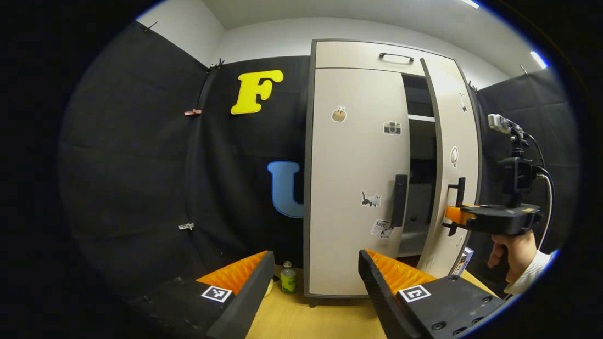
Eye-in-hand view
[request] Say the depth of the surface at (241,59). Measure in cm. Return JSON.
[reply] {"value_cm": 92.9}
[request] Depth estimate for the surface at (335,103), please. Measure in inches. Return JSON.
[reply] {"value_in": 16.9}
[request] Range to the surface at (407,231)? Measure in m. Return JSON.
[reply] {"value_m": 0.583}
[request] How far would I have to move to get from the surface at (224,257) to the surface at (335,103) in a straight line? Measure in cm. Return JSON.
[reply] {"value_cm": 110.8}
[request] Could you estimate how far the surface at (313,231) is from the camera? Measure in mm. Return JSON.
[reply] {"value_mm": 447}
